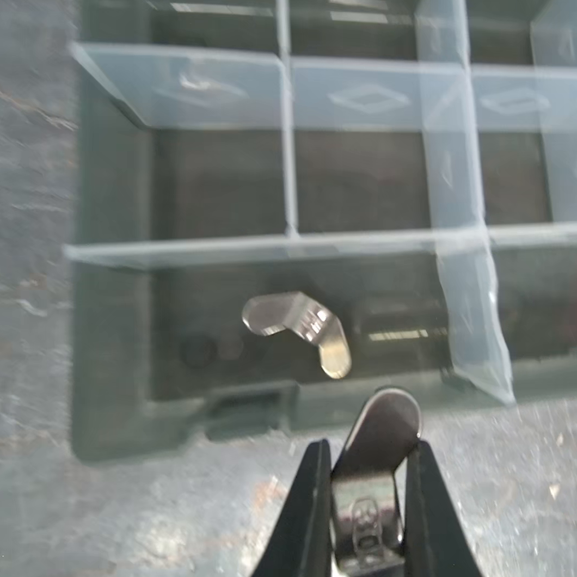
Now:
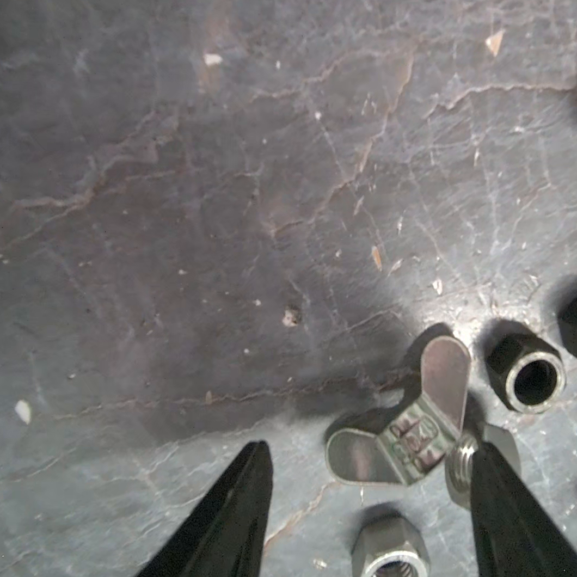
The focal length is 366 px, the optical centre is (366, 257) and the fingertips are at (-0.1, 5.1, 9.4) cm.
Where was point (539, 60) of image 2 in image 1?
[575, 506]
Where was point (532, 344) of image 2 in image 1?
out of view
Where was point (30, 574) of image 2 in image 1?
out of view
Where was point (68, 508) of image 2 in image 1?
out of view
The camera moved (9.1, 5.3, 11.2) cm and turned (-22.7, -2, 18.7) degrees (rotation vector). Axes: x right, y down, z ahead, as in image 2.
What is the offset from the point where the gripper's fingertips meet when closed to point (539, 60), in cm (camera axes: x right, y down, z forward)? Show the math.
In image 1: (575, 506)
Lens distortion: small, but non-square pixels can throw off triangulation
Depth by eye ~ 10.6 cm
Right of the camera ~ 5.0 cm
Down from the camera ~ -5.4 cm
Offset = (right, down, depth) - fingertips = (5.0, -5.4, 10.6) - (-0.1, 5.1, 9.4) = (5.1, -10.5, 1.2) cm
Between the fingers? no
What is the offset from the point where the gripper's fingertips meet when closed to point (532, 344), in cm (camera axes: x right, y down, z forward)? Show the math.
In image 1: out of view, so can't triangulate
Depth by eye ~ 11.5 cm
Right of the camera = (x - centre x) * depth / focal length = (532 - 366) * 11.5 / 366 = 5.2 cm
Down from the camera = (y - centre y) * depth / focal length = (344 - 257) * 11.5 / 366 = 2.7 cm
Offset = (right, down, depth) - fingertips = (5.2, 2.7, 11.5) - (-0.1, 5.1, 9.4) = (5.3, -2.4, 2.1) cm
Between the fingers? no
